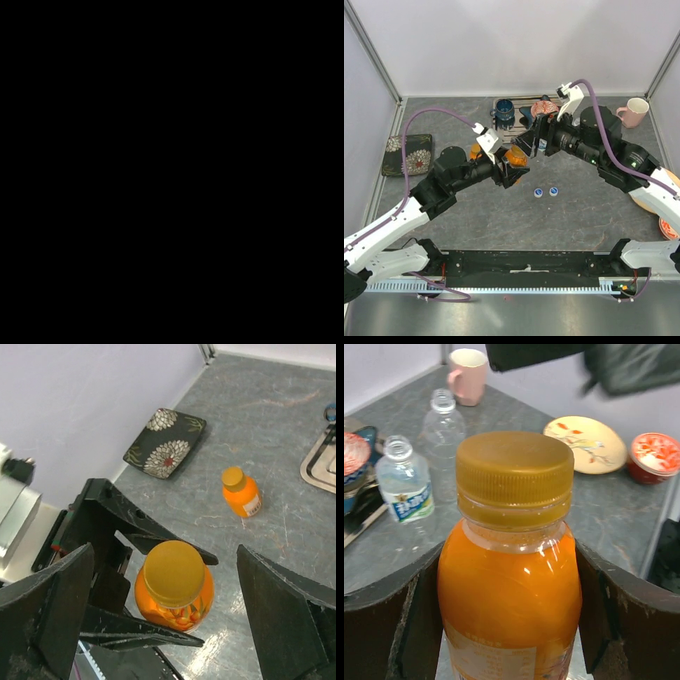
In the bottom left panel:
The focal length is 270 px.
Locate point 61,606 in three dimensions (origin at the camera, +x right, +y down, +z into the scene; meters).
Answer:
(-0.040, 0.036, 0.104)

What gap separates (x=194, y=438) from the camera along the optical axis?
0.694 metres

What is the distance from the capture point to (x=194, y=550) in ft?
0.587

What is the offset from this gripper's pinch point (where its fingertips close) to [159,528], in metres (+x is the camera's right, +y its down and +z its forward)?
(-0.006, -0.007, 0.080)

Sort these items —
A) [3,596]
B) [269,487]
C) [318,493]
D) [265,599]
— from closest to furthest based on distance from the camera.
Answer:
[3,596] < [265,599] < [318,493] < [269,487]

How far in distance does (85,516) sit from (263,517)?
42.2 cm

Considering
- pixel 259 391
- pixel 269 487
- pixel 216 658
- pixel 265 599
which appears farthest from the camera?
pixel 259 391

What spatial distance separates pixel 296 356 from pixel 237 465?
1.048ft

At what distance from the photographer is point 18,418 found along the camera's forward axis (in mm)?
616

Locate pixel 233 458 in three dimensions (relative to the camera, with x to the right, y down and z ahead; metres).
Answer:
(0.153, -0.124, 0.632)

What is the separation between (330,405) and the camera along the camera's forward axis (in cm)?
51.2

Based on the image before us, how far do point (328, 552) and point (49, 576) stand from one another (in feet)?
1.594

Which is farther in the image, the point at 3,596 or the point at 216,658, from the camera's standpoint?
the point at 216,658

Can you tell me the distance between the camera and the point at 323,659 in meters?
0.067

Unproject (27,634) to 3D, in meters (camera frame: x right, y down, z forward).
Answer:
(-0.041, 0.036, 0.079)

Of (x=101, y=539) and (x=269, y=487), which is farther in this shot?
(x=269, y=487)

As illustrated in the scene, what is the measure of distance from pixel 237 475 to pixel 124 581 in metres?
0.305

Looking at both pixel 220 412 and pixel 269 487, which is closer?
pixel 269 487

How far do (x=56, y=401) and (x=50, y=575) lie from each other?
661 millimetres

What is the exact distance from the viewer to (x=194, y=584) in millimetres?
169

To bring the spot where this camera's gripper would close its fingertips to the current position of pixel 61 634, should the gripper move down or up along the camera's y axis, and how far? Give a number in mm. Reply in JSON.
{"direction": "down", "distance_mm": 26}

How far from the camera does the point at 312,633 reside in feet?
0.235

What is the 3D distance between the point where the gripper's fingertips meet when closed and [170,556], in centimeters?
3.1

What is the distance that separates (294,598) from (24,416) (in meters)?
0.698

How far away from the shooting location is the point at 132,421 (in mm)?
816

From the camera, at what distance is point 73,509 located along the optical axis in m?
0.202

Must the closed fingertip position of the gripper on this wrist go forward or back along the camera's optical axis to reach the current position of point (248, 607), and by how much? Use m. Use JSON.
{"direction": "back", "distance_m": 0.022}
